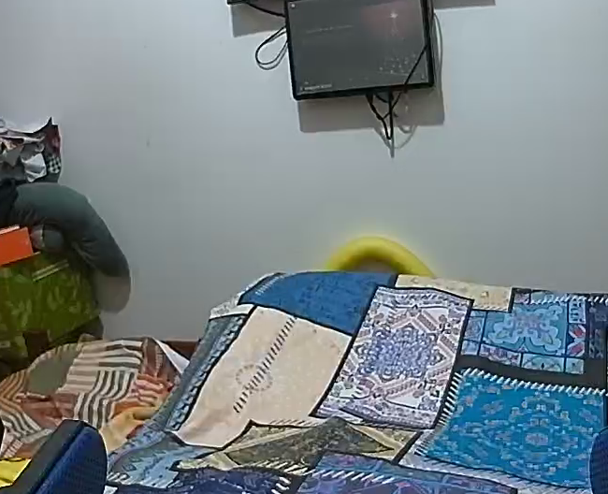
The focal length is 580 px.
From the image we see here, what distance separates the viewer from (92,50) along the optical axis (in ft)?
6.01

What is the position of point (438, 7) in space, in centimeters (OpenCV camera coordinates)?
(36.0, -66.2, 146.8)

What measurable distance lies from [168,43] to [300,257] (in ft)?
2.65

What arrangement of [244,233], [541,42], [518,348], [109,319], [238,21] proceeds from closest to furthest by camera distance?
1. [518,348]
2. [541,42]
3. [238,21]
4. [244,233]
5. [109,319]

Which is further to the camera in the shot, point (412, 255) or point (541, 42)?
point (412, 255)

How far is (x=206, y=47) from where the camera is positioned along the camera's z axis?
170.5 cm

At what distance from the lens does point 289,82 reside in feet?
5.43

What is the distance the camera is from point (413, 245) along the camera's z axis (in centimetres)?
166.1

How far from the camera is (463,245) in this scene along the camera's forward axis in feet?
5.30

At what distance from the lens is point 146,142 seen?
1.85 meters

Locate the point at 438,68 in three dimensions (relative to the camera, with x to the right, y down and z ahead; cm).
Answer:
(36.4, -49.3, 151.1)

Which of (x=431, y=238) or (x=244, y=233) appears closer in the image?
(x=431, y=238)

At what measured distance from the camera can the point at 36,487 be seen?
0.284ft

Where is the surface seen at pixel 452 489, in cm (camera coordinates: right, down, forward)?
(13.4, 22.2, 48.4)

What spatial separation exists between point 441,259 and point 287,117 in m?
0.61

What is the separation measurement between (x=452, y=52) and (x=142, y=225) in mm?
1141

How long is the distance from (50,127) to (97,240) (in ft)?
1.50

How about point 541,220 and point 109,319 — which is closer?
point 541,220

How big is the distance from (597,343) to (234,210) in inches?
48.83

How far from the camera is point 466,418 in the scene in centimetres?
72.6

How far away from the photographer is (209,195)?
1820 mm

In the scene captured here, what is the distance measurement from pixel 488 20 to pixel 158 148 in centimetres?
109.3

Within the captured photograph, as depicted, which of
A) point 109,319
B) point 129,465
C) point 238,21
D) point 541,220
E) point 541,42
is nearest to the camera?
point 129,465
